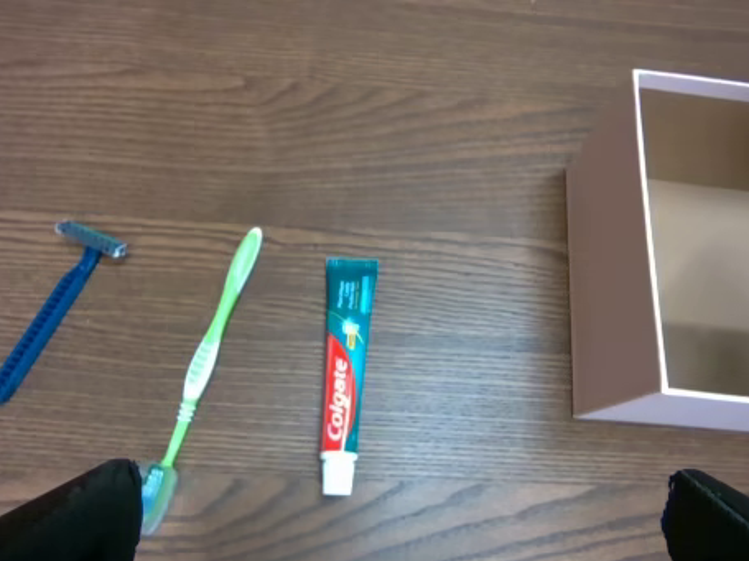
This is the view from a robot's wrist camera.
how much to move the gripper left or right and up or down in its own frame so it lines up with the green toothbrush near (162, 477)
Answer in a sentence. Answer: To center the green toothbrush near (162, 477) on the tool axis, the gripper moves 13.6cm to the left and 14.8cm down.
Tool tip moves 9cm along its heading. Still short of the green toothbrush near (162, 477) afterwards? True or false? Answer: True.
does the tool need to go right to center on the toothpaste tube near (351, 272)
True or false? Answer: False.
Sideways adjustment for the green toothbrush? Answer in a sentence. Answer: I need to move sideways to line up with the green toothbrush, and the move is 13.6cm to the left.
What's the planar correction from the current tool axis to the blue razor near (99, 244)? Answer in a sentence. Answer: To center the blue razor near (99, 244) on the tool axis, the gripper moves 19.0cm to the left and 4.3cm down.
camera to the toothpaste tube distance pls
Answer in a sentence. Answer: In this image, the depth of the toothpaste tube is roughly 34.5cm.
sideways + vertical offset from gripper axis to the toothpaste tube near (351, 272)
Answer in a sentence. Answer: To line the gripper up with the toothpaste tube near (351, 272) in its own frame, it should move 3.5cm to the left and 6.5cm down.
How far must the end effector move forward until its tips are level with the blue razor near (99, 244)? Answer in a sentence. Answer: The along-axis distance from the fingertips to the blue razor near (99, 244) works out to 23.9cm.
